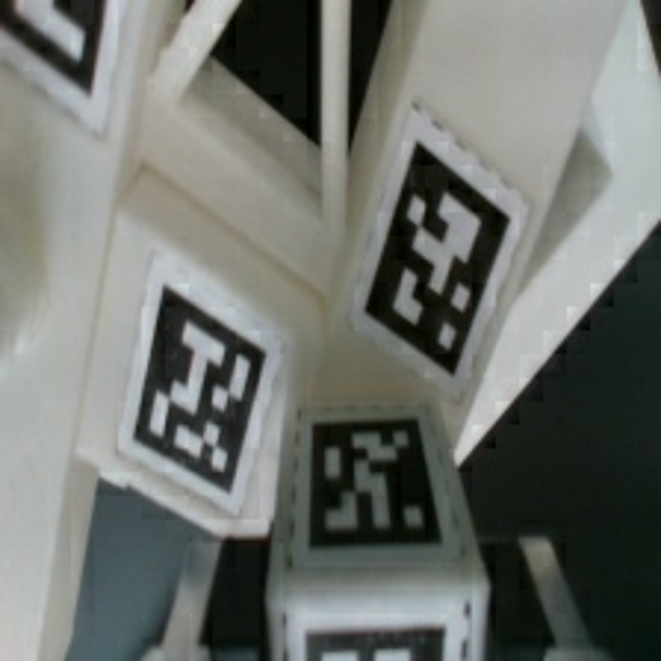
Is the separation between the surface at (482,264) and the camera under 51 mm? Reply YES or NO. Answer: NO
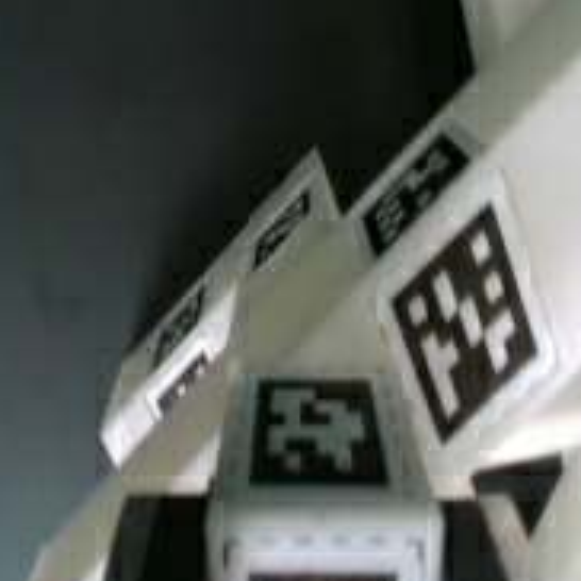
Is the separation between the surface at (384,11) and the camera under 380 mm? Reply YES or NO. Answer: YES
